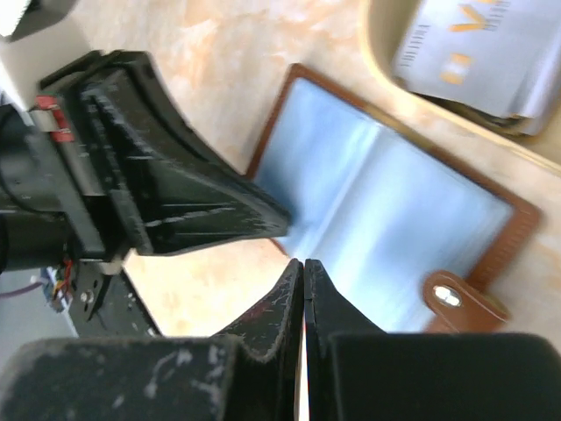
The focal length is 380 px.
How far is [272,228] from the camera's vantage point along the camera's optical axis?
0.733 feet

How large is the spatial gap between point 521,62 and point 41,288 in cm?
57.9

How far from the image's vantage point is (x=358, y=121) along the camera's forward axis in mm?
206

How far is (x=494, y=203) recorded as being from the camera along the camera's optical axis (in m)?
0.160

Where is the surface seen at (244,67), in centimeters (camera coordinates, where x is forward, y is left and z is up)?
(26.6, 2.5, 9.9)

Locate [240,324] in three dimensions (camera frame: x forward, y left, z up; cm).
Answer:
(8.5, 0.9, -2.5)

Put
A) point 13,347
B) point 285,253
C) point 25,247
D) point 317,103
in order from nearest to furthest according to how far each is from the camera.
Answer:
point 317,103
point 285,253
point 25,247
point 13,347

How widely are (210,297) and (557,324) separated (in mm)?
227

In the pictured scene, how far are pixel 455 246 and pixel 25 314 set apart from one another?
0.599 meters

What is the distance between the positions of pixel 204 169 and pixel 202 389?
177 mm

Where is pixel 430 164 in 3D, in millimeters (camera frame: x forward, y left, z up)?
(179, -74, 23)

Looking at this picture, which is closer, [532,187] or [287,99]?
[532,187]

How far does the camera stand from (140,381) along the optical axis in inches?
1.28

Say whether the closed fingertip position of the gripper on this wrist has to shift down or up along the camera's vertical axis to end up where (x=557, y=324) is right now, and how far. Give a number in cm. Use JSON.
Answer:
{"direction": "down", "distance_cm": 2.6}

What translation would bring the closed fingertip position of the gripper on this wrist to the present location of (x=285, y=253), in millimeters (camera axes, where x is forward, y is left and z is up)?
(98, 7, -6)

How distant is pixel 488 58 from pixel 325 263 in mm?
134

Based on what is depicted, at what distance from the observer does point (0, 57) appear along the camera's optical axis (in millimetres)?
161

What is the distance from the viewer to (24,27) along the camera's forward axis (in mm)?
165

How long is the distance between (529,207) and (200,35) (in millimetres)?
259

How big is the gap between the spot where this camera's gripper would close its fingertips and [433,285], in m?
0.062

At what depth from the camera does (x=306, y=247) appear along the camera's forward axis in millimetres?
230

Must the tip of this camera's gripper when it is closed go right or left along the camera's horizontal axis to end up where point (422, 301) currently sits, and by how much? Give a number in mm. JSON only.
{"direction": "right", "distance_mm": 61}

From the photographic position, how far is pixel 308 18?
228mm

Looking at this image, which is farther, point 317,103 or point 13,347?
point 13,347

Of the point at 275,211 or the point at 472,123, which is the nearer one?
the point at 472,123

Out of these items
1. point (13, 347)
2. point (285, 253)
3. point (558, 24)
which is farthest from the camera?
point (13, 347)

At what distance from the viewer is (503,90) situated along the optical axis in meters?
0.133
